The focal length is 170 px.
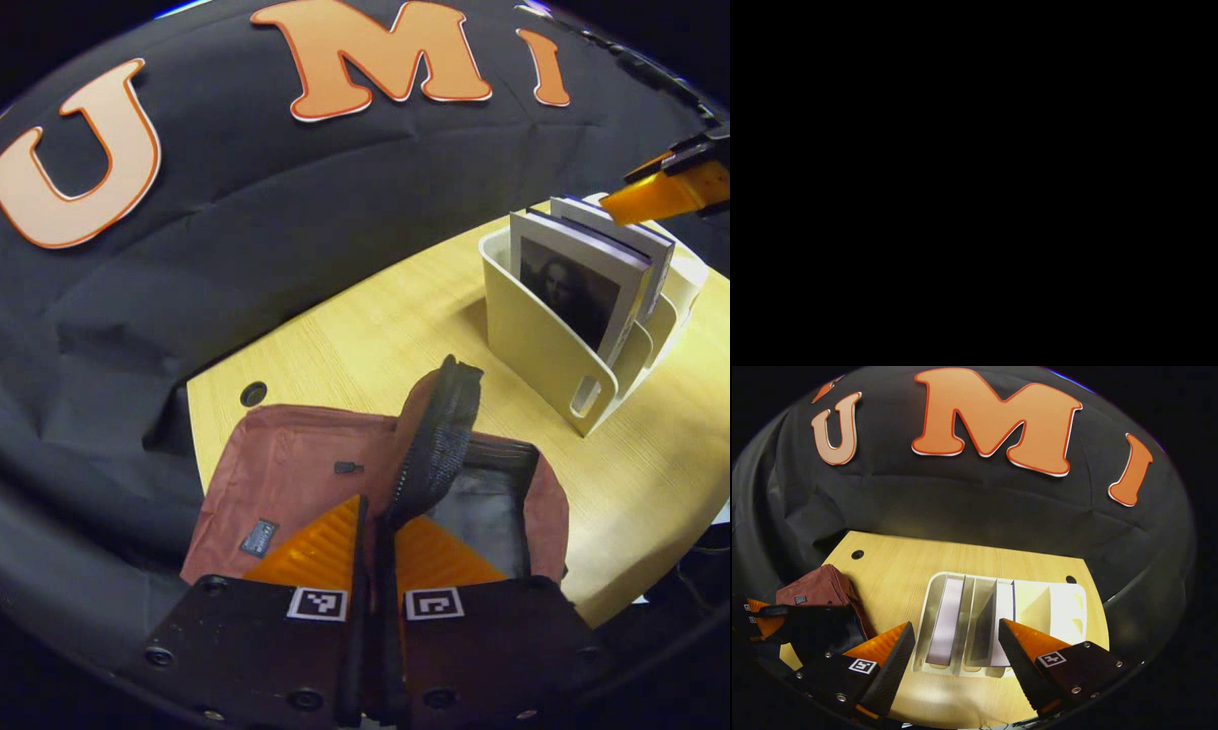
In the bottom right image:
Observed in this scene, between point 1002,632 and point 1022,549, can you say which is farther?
point 1022,549

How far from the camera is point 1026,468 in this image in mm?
323

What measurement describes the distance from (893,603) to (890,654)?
39.0 cm

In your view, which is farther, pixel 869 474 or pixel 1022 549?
pixel 1022 549

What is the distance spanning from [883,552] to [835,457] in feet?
1.44

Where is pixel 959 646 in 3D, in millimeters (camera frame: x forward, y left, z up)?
(318, 25, -259)

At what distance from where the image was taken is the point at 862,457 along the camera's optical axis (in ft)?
0.99

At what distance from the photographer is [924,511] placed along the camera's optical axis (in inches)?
19.09

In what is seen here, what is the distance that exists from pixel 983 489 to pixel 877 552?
1.492 feet

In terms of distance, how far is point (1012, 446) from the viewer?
28.0cm

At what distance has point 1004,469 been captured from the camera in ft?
1.10

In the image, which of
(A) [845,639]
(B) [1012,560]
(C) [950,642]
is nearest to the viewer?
(C) [950,642]

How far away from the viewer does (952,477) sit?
371 mm

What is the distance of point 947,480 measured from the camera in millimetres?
379

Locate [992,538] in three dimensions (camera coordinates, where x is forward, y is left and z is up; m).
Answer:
(0.587, -0.063, 0.037)

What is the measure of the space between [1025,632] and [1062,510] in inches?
16.56

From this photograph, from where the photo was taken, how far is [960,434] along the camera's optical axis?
266mm

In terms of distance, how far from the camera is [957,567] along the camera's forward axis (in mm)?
548

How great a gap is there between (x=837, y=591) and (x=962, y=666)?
374mm

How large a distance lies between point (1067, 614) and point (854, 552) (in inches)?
28.41

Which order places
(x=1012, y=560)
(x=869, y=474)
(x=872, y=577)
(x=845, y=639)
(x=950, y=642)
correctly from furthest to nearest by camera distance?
(x=1012, y=560) > (x=872, y=577) > (x=869, y=474) > (x=845, y=639) > (x=950, y=642)

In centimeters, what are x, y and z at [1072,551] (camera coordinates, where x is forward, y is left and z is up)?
(60.8, -41.6, -1.1)

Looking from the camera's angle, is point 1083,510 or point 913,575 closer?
point 1083,510
